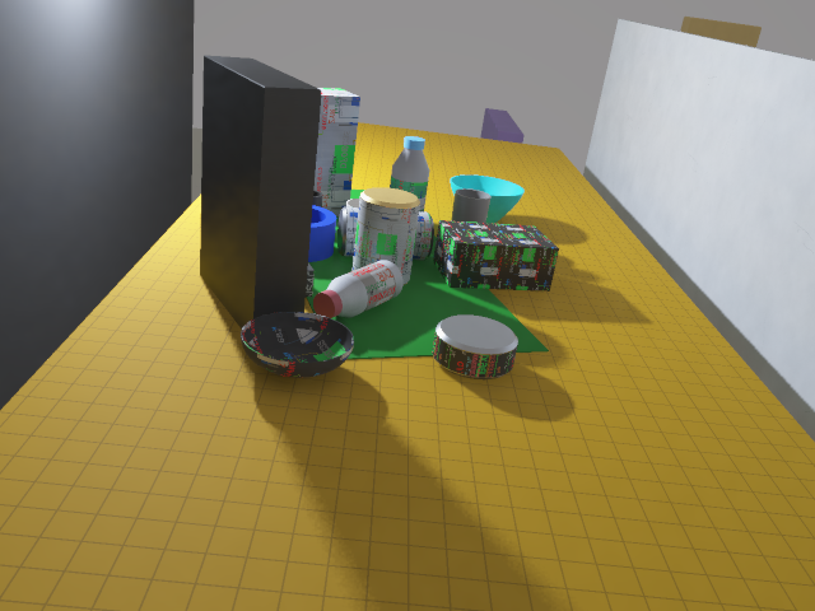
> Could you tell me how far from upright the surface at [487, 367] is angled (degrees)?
0
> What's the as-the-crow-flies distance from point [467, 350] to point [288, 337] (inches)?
7.1
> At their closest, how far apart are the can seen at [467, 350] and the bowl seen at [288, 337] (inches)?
3.5
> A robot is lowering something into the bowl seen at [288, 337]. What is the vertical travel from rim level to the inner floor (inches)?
1.1
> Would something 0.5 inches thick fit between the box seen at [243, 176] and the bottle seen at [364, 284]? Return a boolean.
True
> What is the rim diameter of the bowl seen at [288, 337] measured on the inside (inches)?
4.1
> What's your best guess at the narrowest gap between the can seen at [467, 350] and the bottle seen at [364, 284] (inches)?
3.6
